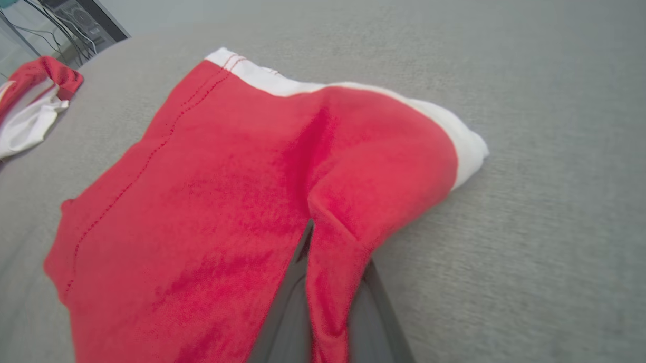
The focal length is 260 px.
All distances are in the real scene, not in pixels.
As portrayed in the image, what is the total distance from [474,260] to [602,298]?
0.116ft

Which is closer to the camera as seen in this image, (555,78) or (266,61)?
(555,78)

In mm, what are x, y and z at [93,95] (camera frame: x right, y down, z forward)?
(-276, -104, 316)

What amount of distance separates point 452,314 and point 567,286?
0.115 feet

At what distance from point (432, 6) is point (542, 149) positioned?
0.149 m

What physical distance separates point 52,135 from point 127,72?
4.32 inches

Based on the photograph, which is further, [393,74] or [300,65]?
[300,65]

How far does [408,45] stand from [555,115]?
9.6cm

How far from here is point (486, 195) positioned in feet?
0.318

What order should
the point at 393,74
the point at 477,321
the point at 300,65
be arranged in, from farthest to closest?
1. the point at 300,65
2. the point at 393,74
3. the point at 477,321

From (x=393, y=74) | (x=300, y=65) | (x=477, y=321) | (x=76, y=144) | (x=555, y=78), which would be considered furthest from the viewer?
(x=76, y=144)

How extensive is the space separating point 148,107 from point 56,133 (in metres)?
0.154

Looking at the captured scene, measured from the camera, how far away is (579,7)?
0.149 metres

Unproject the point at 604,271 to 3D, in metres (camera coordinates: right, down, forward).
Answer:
(0.085, 0.027, 0.072)

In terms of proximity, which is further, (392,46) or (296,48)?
(296,48)

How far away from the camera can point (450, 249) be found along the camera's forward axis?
9.0 cm

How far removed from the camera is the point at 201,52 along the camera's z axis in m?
0.276

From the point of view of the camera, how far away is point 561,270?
7.6cm

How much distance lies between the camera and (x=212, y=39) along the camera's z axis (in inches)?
11.61

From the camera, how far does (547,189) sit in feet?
0.298

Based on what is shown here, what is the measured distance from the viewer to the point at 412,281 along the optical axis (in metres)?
0.088

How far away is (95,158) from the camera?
219 millimetres

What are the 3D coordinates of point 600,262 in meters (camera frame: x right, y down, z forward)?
(0.085, 0.025, 0.074)
